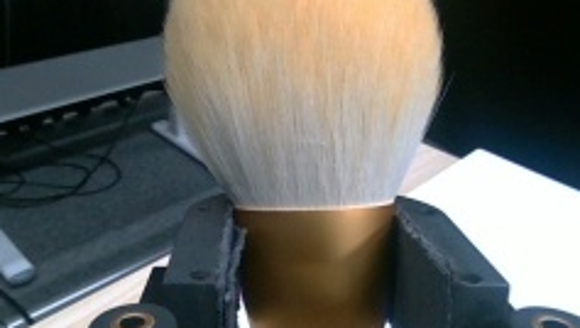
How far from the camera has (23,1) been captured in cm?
157.6

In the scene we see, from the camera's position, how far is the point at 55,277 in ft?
4.378

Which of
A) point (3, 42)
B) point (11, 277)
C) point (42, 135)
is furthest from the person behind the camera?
point (42, 135)

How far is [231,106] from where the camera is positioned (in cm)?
7.9

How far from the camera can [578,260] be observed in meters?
0.461

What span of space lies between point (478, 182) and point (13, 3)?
59.48 inches

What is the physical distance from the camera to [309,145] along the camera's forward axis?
8.1cm

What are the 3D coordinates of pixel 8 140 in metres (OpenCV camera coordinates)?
(-1.033, -0.085, 1.895)

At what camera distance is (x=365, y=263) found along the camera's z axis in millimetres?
87

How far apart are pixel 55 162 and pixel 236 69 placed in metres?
1.901

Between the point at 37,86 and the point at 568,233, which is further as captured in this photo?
the point at 37,86

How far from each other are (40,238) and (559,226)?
4.471ft

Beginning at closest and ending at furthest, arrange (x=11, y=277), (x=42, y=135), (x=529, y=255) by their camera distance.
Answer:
1. (x=529, y=255)
2. (x=11, y=277)
3. (x=42, y=135)

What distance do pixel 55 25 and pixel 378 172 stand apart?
5.957 ft

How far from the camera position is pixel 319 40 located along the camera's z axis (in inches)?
3.04

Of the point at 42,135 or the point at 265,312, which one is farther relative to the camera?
the point at 42,135

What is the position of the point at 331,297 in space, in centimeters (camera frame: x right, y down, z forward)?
(0.7, 2.2, 8.6)

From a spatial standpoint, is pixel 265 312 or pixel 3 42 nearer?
pixel 265 312

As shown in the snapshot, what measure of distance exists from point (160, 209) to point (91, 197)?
0.747 ft

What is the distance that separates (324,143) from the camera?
0.081 meters

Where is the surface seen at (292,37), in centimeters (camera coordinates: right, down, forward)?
(0.0, -1.8, 7.6)

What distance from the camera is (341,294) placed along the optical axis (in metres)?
0.086
